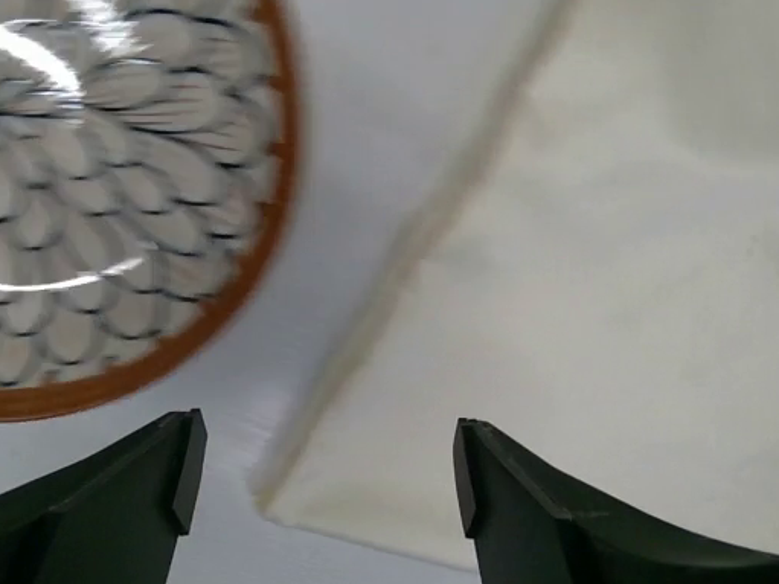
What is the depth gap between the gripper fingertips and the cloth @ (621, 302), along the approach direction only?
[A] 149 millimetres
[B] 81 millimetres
[A]

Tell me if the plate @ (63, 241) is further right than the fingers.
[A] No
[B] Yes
[A]

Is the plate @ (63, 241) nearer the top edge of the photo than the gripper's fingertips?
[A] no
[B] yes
[B]

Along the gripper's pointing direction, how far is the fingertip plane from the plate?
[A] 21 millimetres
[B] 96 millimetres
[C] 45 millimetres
[B]

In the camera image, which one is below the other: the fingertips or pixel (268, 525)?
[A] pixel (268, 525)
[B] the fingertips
[A]

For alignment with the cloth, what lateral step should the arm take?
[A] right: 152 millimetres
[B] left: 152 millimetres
[A]

